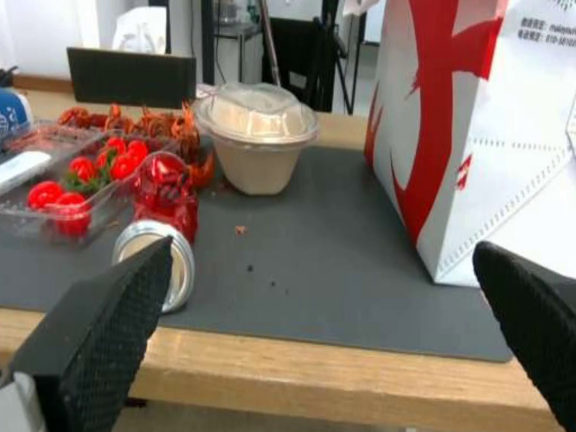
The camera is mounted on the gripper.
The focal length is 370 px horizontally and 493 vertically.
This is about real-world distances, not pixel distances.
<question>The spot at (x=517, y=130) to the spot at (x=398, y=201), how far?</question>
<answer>0.137 m.</answer>
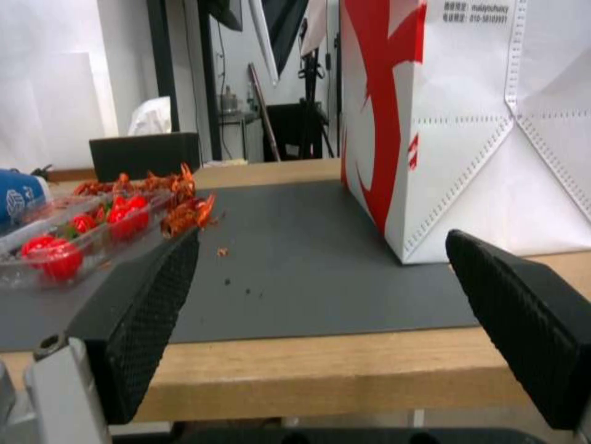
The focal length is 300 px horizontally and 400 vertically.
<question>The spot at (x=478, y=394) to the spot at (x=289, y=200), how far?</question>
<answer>0.348 m.</answer>
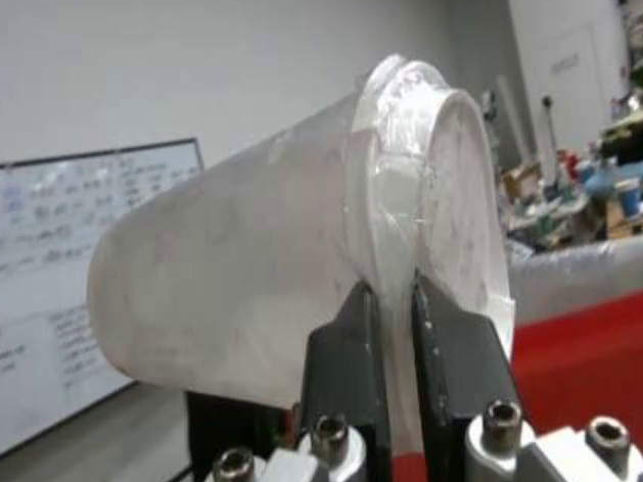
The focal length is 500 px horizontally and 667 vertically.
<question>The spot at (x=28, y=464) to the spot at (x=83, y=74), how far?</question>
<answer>1.476 m.</answer>
